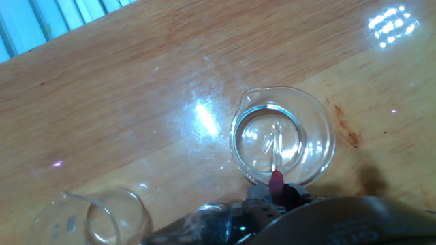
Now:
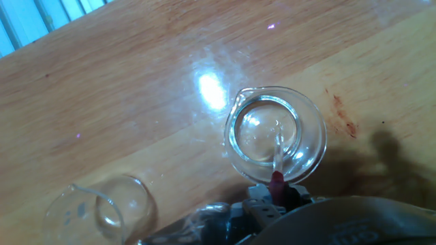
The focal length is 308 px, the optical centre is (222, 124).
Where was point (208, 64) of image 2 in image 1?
[209, 74]
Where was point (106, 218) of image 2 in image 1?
[96, 235]
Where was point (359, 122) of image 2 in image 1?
[361, 132]
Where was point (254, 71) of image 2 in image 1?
[255, 81]
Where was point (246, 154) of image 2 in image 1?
[248, 164]
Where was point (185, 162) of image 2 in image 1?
[184, 173]
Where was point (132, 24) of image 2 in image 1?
[132, 34]
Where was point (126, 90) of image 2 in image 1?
[124, 99]
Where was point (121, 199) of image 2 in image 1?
[114, 213]
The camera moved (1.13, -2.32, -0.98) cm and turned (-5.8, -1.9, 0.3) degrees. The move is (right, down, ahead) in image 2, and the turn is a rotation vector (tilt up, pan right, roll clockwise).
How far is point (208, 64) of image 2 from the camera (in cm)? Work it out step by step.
Same point in image 1: (209, 74)
Lens distortion: small
Corrected for the turn = (209, 74) rotated by (5.8, 1.9, -0.3) degrees = (219, 41)
Parallax in y = 41 - 64 = -23 px
Pixels from centre = 41 - 124 = -83 px
Depth = (focal length × move down - pixels from centre × move ahead) / parallax = (308 × (-2.32) - (-83) × (-0.98)) / (-23) = (-714.56 - 81.34) / (-23) = -795.9 / (-23) = 34.6 cm
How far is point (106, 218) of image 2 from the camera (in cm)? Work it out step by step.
Same point in image 1: (96, 235)
Lens distortion: small
Corrected for the turn = (96, 235) rotated by (5.8, 1.9, -0.3) degrees = (112, 200)
Parallax in y = 200 - 218 = -18 px
Pixels from centre = 200 - 124 = 76 px
Depth = (focal length × move down - pixels from centre × move ahead) / parallax = (308 × (-2.32) - 76 × (-0.98)) / (-18) = (-714.56 - (-74.48)) / (-18) = -640.08 / (-18) = 35.6 cm
